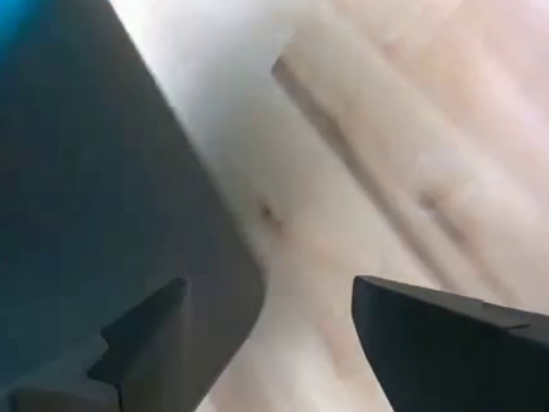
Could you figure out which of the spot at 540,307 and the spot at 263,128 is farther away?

The spot at 263,128 is deeper.

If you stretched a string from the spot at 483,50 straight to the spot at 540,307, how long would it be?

Approximately 9.4 cm.

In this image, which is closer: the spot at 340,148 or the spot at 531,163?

The spot at 531,163, I think.

